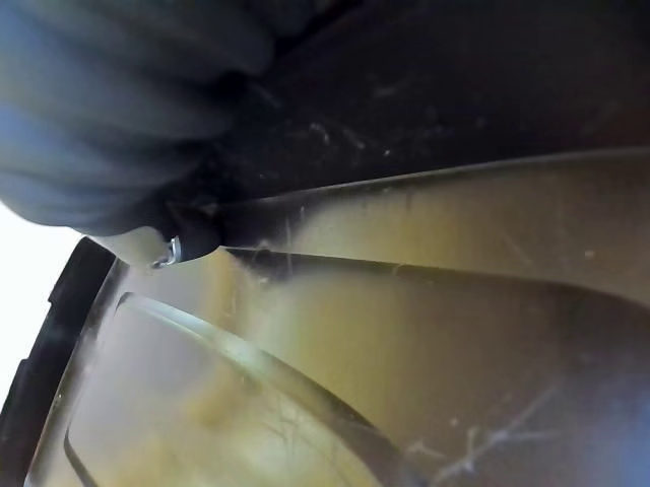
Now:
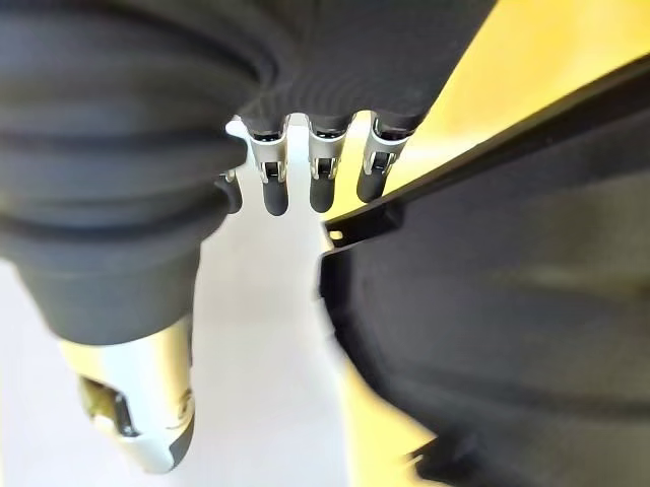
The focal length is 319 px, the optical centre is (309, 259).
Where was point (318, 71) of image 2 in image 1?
moved
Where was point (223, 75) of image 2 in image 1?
on the gripper
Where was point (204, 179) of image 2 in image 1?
on the gripper
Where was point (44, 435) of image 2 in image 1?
out of view
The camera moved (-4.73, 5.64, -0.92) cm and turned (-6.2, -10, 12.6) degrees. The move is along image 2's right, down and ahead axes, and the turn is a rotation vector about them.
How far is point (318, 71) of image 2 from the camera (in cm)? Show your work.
Match in image 1: it moved, so can't triangulate
Depth by eye: about 7.0 cm
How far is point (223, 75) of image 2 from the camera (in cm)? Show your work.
Match in image 1: it moves with the camera, so can't triangulate
Depth by eye: about 5.3 cm
